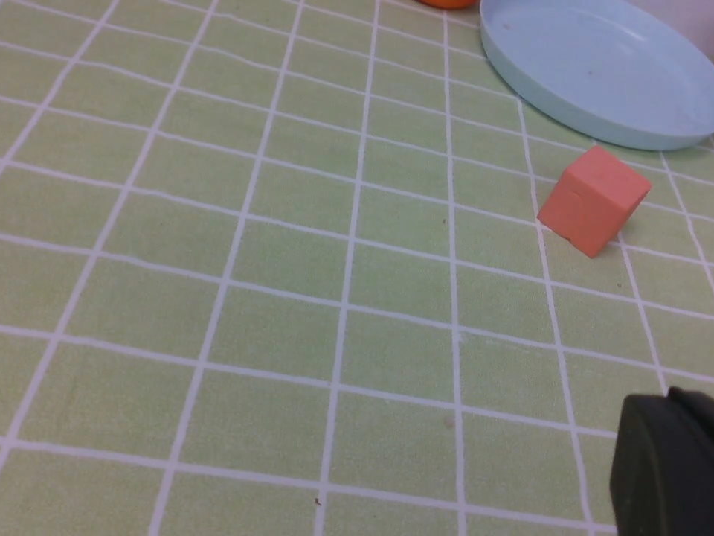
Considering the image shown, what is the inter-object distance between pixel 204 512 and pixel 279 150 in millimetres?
190

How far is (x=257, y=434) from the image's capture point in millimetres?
226

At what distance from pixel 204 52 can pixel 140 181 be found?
0.391ft

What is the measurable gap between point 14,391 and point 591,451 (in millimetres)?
204

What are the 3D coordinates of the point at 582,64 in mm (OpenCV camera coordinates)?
(164, -148, 481)

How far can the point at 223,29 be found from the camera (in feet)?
1.334

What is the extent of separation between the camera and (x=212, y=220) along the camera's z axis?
29.1 cm

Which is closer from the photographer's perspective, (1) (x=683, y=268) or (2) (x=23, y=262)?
(2) (x=23, y=262)

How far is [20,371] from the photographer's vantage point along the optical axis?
220 mm

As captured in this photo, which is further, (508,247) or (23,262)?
(508,247)

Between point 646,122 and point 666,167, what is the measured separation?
3.7cm

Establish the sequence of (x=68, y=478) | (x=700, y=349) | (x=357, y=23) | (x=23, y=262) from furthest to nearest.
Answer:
(x=357, y=23) > (x=700, y=349) > (x=23, y=262) > (x=68, y=478)

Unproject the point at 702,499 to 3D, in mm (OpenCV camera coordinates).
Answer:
(44, 30, 84)

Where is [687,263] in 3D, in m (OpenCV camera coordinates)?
(0.186, -0.002, 0.368)

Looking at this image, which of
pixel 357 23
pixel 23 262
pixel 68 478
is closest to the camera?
pixel 68 478

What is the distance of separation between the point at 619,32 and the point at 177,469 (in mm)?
486

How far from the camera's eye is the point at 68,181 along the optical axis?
285 mm

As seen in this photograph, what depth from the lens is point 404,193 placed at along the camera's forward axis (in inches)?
13.53

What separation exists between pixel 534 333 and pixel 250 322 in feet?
0.413

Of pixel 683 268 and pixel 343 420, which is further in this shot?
pixel 683 268

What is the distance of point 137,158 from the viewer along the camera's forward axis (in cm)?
30.6

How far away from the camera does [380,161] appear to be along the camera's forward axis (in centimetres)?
35.7

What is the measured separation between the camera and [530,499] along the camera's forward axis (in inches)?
9.27
